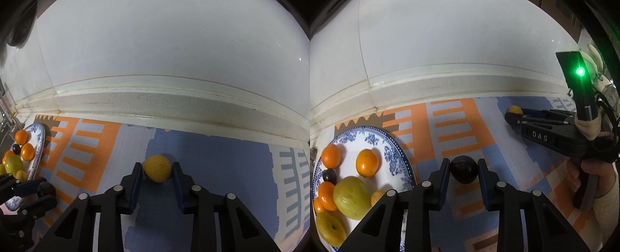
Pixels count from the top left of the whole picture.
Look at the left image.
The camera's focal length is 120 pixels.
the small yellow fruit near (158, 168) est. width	0.03 metres
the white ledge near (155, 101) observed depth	0.16 metres
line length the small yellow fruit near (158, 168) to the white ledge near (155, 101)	0.10 metres
